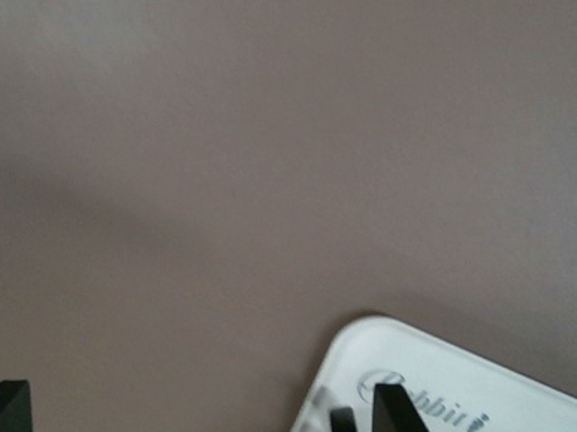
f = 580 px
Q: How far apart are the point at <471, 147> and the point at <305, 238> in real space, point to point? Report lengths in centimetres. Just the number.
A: 12.4
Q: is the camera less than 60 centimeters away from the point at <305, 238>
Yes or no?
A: Yes
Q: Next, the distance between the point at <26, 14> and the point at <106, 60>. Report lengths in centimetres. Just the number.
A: 6.7
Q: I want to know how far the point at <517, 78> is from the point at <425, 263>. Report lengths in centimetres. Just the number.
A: 13.4
